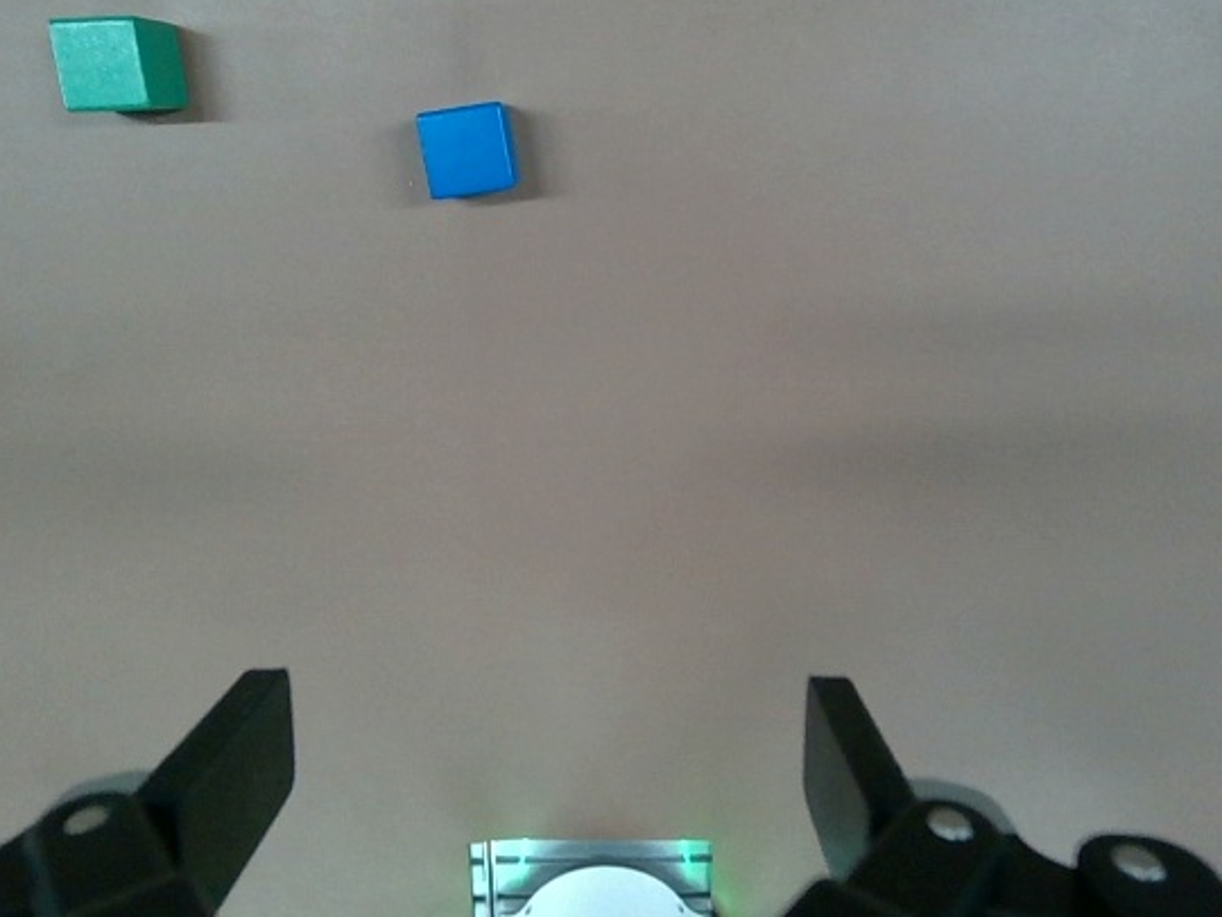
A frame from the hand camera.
[request] Placing cropped thumbnails of the green block at pixel x=121, y=62 and the blue block at pixel x=467, y=146 side by side in their original left-to-right order, which would be at the left end, the blue block at pixel x=467, y=146 or the green block at pixel x=121, y=62?
[reply] the green block
[request] Would a gripper moving from the green block at pixel x=121, y=62 to the blue block at pixel x=467, y=146 need to go leftward in the frame?
[reply] no
